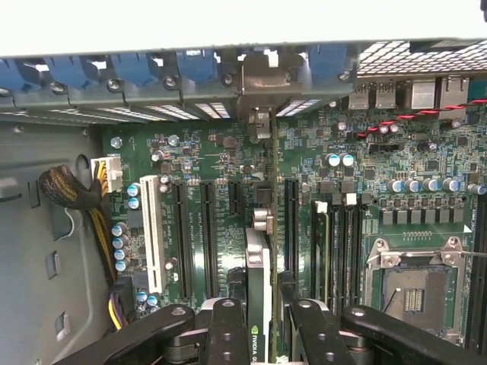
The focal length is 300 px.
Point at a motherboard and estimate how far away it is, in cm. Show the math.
Location: (376, 220)
Opposite edges: (111, 211), (475, 225)
Span in the image = √((475 - 111)² + (225 - 211)²) = 364 px
Real span ≈ 27.4 cm
Distance from the camera = focal length × real span / span in the image = 300 × 27.4 / 364 = 22.6 cm
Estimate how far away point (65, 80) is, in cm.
9.6
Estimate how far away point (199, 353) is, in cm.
9.7
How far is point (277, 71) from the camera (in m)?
0.10
